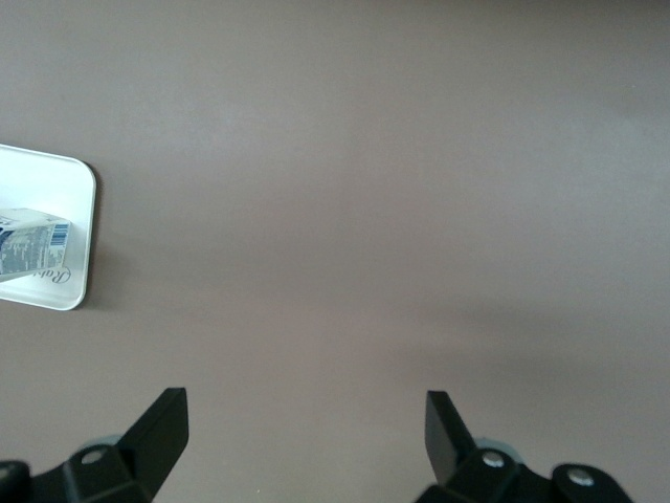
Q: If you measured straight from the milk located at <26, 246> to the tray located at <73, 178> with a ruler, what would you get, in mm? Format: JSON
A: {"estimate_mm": 112}
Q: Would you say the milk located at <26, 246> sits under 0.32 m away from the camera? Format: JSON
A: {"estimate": false}
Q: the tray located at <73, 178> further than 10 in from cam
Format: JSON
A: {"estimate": true}
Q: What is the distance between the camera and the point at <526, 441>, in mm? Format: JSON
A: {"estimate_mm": 592}
